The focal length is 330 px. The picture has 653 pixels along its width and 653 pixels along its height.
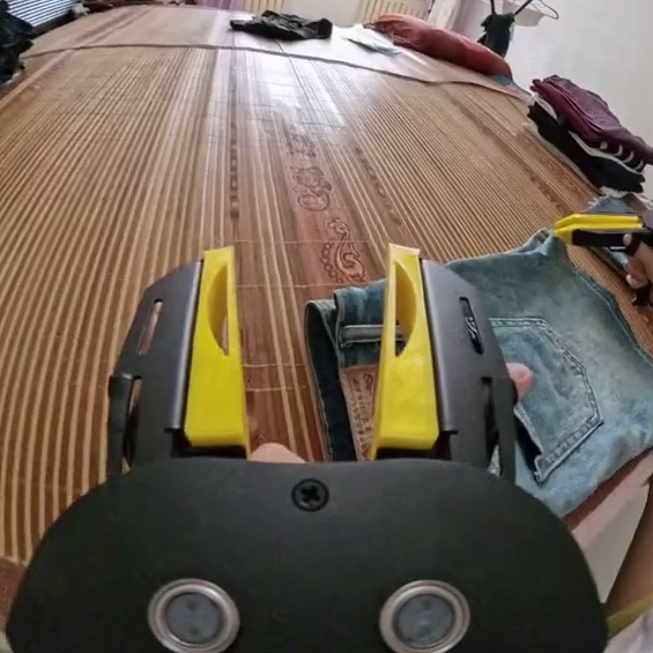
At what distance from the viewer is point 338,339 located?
28.7 cm

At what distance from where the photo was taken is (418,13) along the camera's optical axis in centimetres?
309.7

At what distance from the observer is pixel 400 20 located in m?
1.261

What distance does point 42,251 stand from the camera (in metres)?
0.287

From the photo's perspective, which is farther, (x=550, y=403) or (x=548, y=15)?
(x=548, y=15)

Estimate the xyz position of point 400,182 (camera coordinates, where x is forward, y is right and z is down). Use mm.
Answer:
(521, 132, -244)

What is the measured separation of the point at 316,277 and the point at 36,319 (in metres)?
0.305

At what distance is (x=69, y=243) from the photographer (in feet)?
0.996

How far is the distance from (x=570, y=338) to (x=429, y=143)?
1.680 feet

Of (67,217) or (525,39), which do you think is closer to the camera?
(67,217)

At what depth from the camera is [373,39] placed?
4.029ft

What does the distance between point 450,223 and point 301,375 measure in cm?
35.3

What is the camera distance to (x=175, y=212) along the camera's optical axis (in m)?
0.368

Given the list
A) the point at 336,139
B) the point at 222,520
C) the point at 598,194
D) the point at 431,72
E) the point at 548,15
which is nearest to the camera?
the point at 222,520

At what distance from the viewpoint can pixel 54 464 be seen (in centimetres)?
20.5

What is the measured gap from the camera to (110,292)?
0.293 m

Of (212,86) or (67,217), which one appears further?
(212,86)

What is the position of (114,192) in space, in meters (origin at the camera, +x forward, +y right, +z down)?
(0.357, -0.286, -0.167)

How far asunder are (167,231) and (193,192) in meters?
0.082

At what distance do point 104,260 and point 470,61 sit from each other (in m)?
1.999

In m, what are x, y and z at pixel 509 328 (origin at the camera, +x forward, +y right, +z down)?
(0.367, 0.220, 0.012)

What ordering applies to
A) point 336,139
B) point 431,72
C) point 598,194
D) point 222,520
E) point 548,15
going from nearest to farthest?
point 222,520 < point 336,139 < point 598,194 < point 431,72 < point 548,15

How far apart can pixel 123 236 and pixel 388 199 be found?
0.386m
